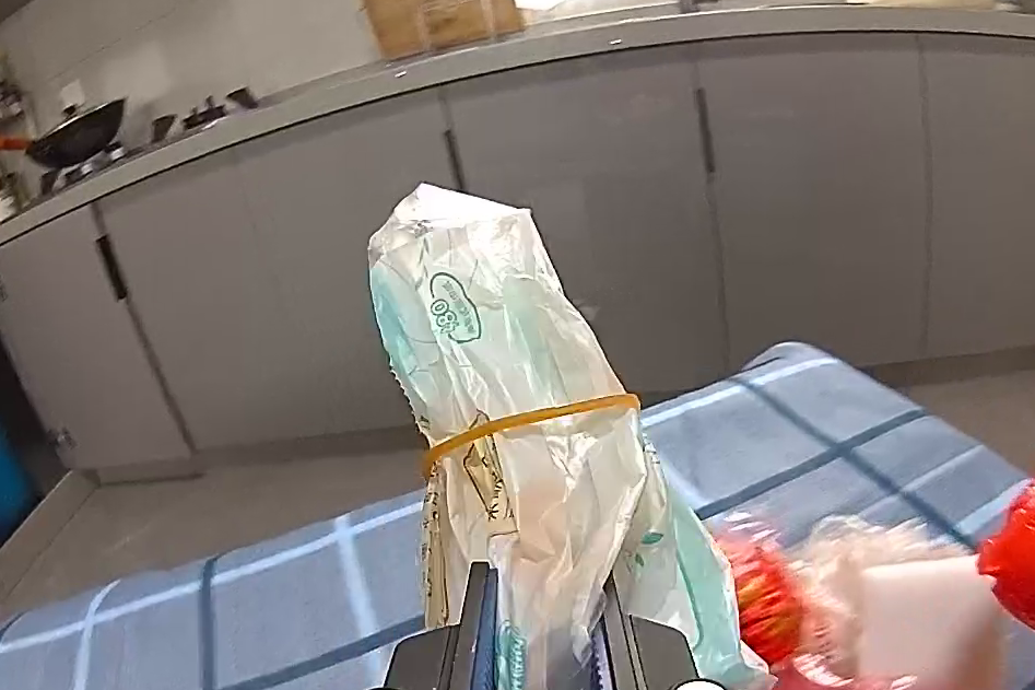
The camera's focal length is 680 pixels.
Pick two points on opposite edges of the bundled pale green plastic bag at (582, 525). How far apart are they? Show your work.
True span ≈ 5.5 cm
Edges: (422, 561), (681, 503)
Span in pixels = sqrt((681 - 422)^2 + (561 - 503)^2) = 265 px
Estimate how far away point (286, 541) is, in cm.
44.7
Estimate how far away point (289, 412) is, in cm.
143.7
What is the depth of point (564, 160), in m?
1.107
